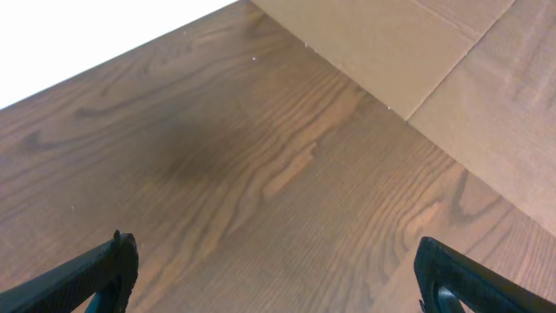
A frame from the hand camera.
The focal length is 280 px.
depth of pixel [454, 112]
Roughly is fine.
Pixel [454, 112] appears at a camera distance of 0.42 m.
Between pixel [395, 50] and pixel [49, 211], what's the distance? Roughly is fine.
Pixel [49, 211] lies at a distance from pixel [395, 50] of about 0.52 m.
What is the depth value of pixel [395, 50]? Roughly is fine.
Pixel [395, 50] is at a depth of 0.42 m.
